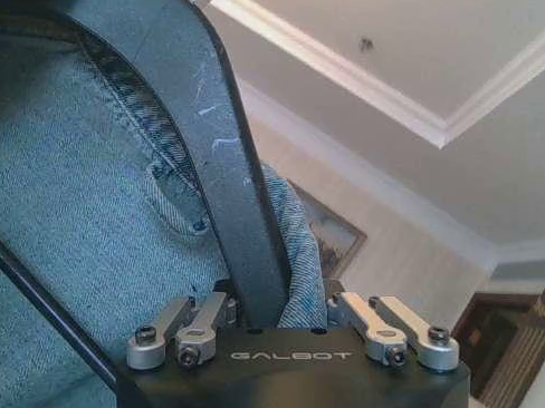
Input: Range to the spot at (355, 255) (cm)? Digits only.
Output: 364.7
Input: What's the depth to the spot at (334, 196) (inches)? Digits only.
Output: 146.6
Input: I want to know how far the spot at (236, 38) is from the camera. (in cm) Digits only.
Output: 315.3
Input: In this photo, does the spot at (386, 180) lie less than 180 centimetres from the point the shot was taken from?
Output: no
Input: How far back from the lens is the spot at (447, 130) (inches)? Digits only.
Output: 107.1
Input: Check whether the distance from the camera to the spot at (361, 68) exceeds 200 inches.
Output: no
